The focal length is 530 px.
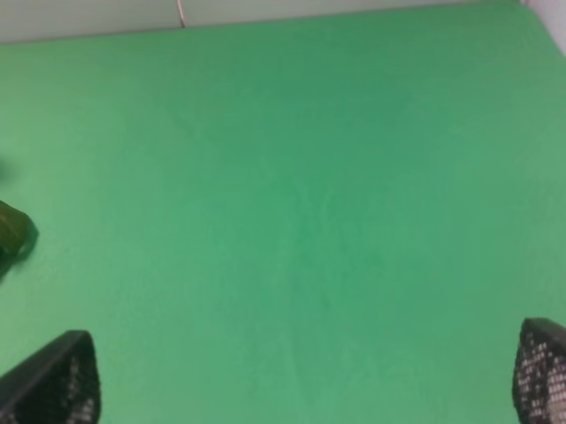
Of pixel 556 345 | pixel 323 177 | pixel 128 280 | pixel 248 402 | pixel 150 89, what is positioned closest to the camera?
pixel 556 345

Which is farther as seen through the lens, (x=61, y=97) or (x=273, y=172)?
(x=61, y=97)

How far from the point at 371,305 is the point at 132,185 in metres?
0.23

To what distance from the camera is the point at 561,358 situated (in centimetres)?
9.2

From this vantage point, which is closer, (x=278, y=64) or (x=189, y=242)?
(x=189, y=242)

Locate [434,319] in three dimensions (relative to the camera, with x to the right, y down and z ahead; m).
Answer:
(0.102, 0.069, 0.355)

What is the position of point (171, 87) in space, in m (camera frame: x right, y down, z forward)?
(-0.114, -0.132, 0.552)

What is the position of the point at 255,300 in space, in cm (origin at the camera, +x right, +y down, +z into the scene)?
(-1.8, 6.0, 37.4)

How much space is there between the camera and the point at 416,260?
38.8 centimetres

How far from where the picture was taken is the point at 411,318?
0.36 metres

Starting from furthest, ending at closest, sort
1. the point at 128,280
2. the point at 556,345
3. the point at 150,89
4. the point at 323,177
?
the point at 150,89 → the point at 323,177 → the point at 128,280 → the point at 556,345

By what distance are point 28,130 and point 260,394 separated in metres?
0.36

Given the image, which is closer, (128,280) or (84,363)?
(84,363)

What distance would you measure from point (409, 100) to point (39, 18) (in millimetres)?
421

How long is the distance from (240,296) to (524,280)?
19.8cm

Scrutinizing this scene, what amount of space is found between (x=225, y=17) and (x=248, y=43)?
4.7cm

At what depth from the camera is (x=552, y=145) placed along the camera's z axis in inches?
18.00

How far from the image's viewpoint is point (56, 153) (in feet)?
1.62

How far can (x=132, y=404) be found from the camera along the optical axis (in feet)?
1.09

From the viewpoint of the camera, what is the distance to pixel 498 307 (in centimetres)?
35.8

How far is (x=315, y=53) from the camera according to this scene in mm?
576

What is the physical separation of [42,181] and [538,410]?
455mm

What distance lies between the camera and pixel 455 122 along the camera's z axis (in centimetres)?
48.6
